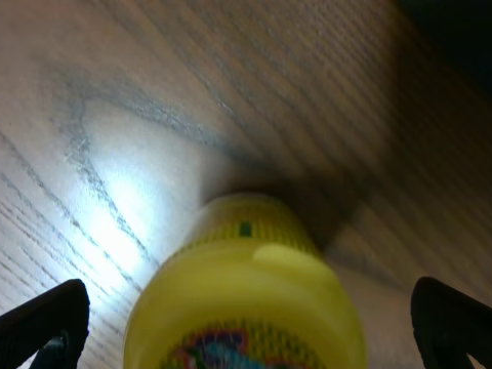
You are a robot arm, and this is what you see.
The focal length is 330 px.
### Under 0.07 m from my fingertips to the yellow tub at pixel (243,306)? True or false?
True

